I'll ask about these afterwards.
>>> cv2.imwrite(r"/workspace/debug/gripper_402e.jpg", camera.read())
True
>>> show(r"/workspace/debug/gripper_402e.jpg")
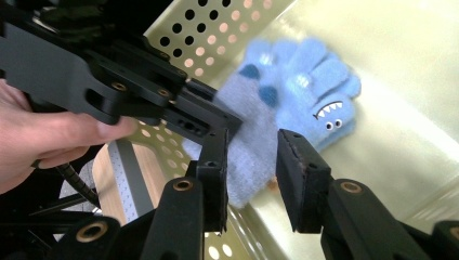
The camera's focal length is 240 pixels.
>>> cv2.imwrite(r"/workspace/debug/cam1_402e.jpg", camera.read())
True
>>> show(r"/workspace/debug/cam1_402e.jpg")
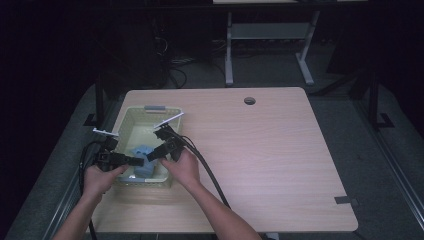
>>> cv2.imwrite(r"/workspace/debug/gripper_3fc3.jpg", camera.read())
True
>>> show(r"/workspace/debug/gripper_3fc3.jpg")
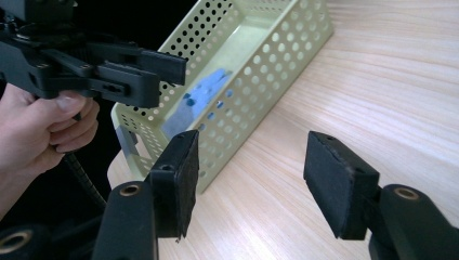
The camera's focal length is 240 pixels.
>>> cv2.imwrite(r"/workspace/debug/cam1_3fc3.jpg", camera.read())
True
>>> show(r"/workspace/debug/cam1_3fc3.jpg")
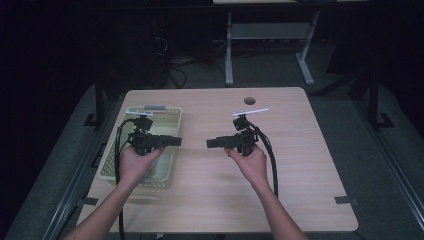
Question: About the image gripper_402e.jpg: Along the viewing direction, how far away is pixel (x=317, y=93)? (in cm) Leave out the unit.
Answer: 16.6

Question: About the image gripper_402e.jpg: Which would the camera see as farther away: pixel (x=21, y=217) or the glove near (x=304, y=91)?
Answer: pixel (x=21, y=217)

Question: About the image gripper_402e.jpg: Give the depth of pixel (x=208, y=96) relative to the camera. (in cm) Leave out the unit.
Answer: 15.1

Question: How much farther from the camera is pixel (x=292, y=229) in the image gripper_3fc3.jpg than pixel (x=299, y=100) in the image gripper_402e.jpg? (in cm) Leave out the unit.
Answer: 4.6

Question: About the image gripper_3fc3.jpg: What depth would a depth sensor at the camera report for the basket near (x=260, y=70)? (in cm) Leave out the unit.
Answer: 25.1

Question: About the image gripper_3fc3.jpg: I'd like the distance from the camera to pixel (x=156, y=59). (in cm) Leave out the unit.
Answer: 19.8

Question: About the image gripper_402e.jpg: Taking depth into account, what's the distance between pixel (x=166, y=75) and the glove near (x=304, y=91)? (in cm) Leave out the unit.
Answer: 9.5

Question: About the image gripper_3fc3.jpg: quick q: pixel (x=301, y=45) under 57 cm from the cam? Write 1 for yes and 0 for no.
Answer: 1

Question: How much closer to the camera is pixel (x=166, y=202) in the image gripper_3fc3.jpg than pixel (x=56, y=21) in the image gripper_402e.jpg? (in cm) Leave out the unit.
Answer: 4.5

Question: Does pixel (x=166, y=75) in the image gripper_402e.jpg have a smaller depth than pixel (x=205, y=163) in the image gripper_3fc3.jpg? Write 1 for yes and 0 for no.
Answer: 1

